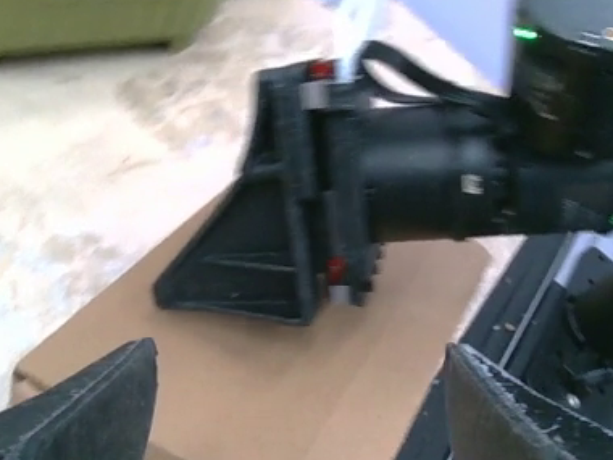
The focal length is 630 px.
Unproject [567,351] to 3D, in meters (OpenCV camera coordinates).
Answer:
(0.197, 0.091, 0.462)

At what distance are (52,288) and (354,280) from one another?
176 mm

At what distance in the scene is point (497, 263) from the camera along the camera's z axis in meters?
0.507

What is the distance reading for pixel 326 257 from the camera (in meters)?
0.252

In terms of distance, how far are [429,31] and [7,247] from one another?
1.691ft

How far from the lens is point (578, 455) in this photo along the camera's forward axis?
79 mm

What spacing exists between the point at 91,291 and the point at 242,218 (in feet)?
0.416

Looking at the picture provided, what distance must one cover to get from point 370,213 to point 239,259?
6.0 centimetres

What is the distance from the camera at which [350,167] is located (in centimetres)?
23.3

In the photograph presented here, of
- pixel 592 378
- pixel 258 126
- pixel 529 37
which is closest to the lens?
pixel 529 37

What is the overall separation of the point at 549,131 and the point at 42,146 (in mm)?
301

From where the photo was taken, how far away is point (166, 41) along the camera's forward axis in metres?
0.468

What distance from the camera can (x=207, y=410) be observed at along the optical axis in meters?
0.263

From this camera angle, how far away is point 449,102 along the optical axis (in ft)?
0.812

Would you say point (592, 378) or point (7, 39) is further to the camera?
point (592, 378)

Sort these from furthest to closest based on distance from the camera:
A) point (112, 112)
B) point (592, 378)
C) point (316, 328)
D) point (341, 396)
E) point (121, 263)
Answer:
point (592, 378) > point (112, 112) > point (121, 263) > point (316, 328) > point (341, 396)

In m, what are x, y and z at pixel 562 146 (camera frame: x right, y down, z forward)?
(0.085, -0.028, 0.206)

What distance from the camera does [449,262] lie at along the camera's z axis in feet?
1.154

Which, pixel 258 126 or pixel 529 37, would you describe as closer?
pixel 529 37

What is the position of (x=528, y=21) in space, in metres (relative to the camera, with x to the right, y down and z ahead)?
(0.062, -0.058, 0.173)

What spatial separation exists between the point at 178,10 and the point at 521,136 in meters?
0.293

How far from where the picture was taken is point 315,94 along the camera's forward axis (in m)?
0.223

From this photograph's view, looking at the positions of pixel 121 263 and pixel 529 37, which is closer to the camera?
pixel 529 37
